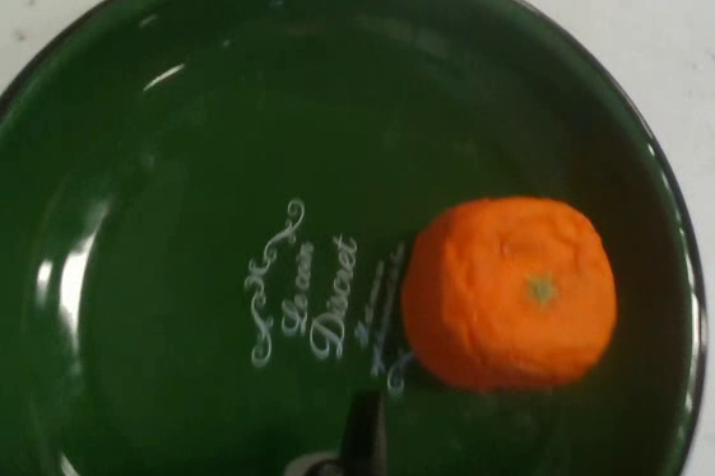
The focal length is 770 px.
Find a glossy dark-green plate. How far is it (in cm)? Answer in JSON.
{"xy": [166, 301], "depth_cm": 24.2}
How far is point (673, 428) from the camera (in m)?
0.23
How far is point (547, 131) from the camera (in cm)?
26.4
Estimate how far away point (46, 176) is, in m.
0.23
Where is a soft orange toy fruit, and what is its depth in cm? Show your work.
Pixel: (510, 293)
Edges: (401, 296), (615, 290)
Size in the image = √((615 - 401)² + (296 - 290)²) = 214 px
Actual size ≈ 6.4 cm
Depth = focal length · actual size / size in the image = 770 · 6.4 / 214 = 23.0 cm
